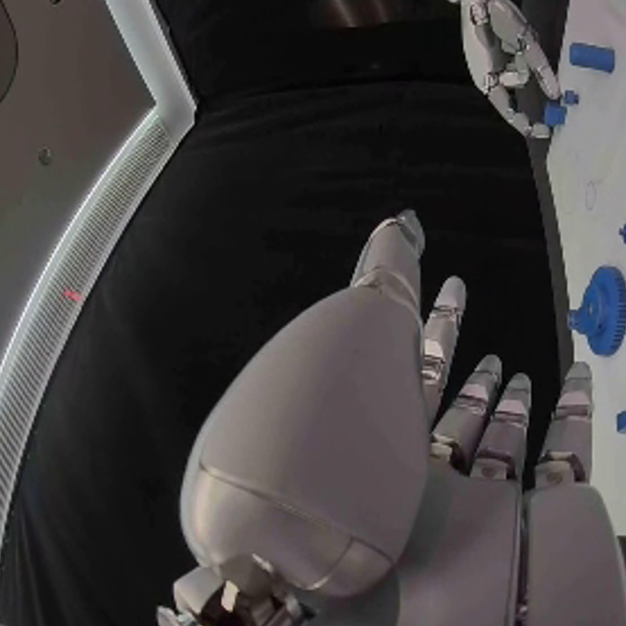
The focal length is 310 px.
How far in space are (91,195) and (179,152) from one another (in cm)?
42.2

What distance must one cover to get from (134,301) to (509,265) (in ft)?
3.437

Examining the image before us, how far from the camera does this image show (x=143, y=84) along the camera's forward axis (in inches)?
46.78

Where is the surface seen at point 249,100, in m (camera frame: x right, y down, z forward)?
(-0.296, -0.726, 1.200)

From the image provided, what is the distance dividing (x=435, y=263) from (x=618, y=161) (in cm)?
38.6

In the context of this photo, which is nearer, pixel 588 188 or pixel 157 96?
pixel 588 188

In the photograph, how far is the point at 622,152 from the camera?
0.465ft

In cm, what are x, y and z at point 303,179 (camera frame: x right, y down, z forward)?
(-2.9, -29.0, 80.9)

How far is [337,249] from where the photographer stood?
663mm

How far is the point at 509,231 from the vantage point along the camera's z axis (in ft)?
1.641

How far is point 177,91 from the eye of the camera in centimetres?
129.1

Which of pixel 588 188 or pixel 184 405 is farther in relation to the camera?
pixel 184 405

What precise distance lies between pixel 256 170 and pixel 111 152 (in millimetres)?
795

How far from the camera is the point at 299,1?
2.930 feet

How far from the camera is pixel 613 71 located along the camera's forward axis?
123mm

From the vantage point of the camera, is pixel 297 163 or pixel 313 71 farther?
pixel 313 71

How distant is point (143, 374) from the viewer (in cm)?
79.0

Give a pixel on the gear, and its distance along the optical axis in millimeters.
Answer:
[604, 310], 164 millimeters
